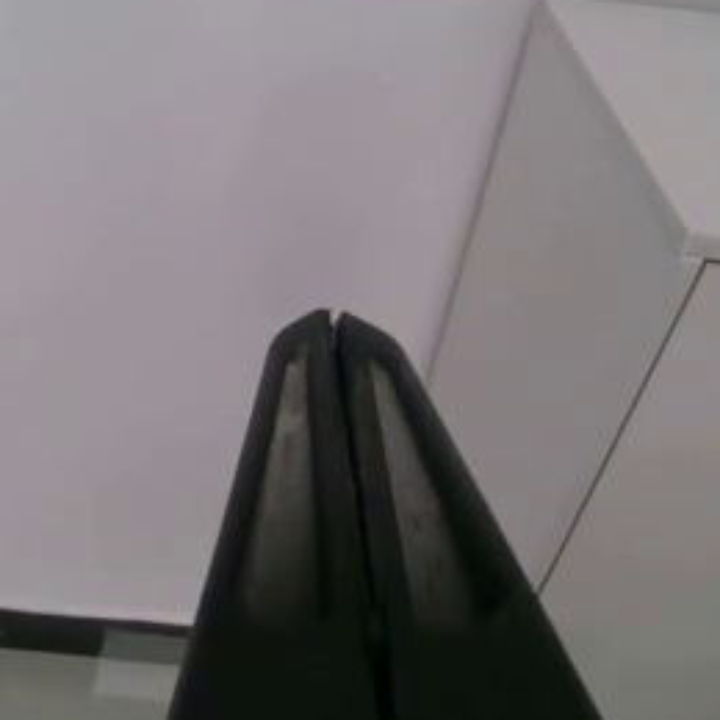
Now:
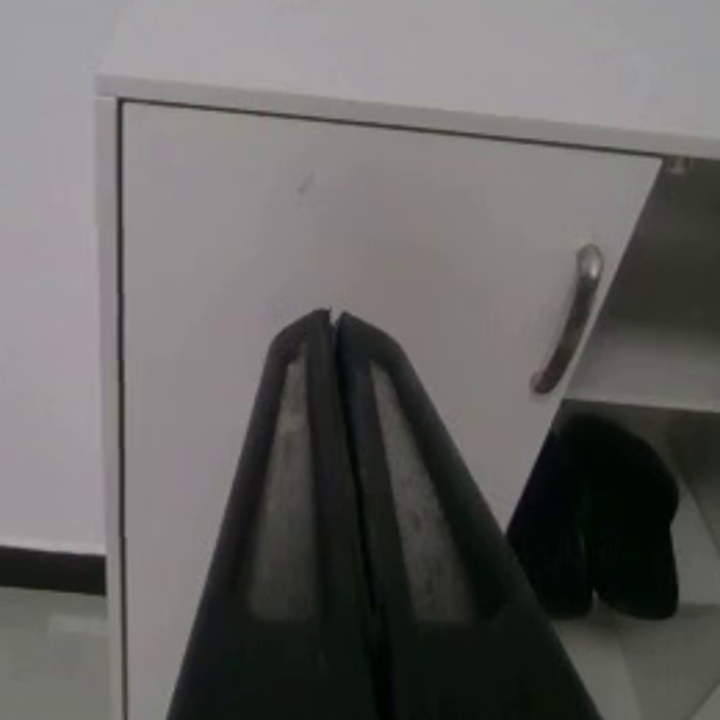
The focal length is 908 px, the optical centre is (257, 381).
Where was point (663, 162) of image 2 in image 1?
out of view
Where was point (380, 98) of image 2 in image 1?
out of view
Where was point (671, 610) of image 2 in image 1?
out of view
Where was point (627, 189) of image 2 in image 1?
out of view
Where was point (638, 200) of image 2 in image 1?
out of view
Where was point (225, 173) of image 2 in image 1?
out of view
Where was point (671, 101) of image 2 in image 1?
out of view
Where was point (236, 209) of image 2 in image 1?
out of view
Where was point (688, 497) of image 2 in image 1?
out of view
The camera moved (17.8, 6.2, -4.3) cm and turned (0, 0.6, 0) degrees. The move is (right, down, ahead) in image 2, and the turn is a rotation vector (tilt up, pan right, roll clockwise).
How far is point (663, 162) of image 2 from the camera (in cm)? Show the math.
In image 1: out of view, so can't triangulate
Depth: about 33.4 cm
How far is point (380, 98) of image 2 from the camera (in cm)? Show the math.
In image 1: out of view, so can't triangulate
Depth: about 31.5 cm
